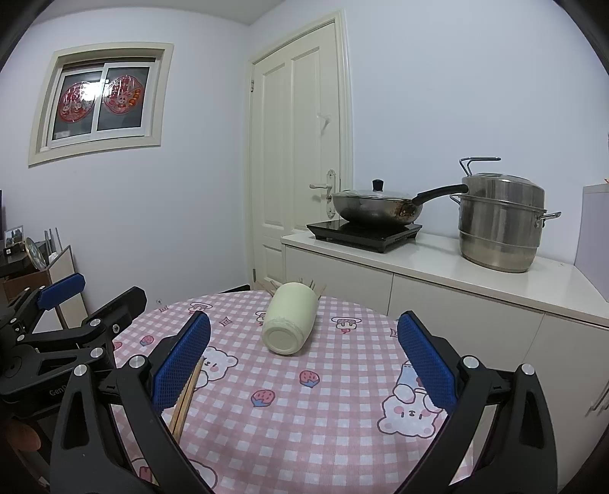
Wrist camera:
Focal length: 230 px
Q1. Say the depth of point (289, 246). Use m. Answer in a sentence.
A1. From the lens, point (289, 246) is about 0.747 metres away.

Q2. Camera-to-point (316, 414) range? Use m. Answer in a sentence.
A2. The camera is separated from point (316, 414) by 0.210 metres.

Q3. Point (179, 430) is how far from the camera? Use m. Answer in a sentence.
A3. The range from the camera to point (179, 430) is 0.166 metres.

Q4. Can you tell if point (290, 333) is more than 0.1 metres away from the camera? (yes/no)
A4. yes

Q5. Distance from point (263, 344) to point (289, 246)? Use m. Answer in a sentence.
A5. Measured in 3D, the distance from point (289, 246) to point (263, 344) is 0.437 metres.

